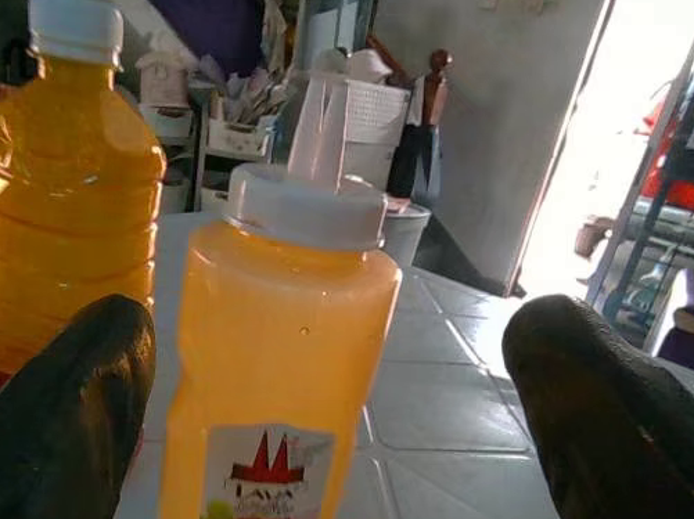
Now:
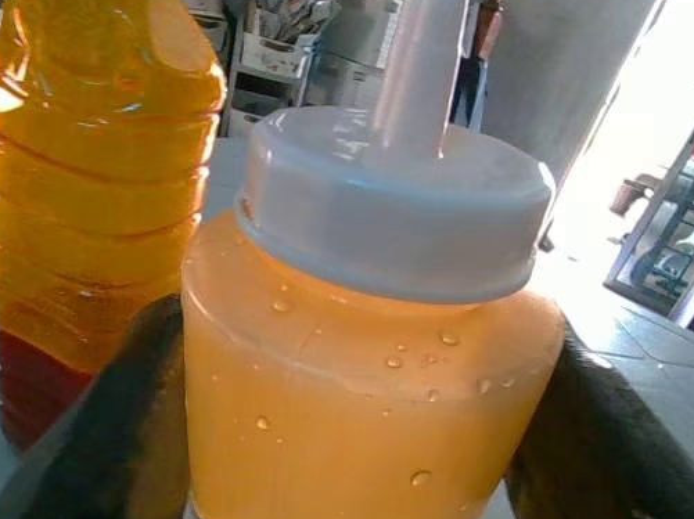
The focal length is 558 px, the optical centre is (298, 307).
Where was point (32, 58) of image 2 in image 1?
[15, 150]
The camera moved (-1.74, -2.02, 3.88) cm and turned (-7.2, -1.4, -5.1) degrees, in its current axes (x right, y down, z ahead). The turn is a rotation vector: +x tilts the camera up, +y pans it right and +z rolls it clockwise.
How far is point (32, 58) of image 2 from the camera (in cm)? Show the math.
Match in image 1: (15, 150)
Lens distortion: small
Corrected for the turn = (15, 150) rotated by (7.2, 1.4, 5.1) degrees = (38, 48)
Parallax in y = 48 - 58 = -10 px
Pixels from centre = 48 - 307 = -259 px
Depth = (focal length * move down - pixels from centre * move ahead) / parallax = (558 * (-2.02) - (-259) * 3.88) / (-10) = (-1127.16 - (-1004.92)) / (-10) = -122.24 / (-10) = 12.2 cm
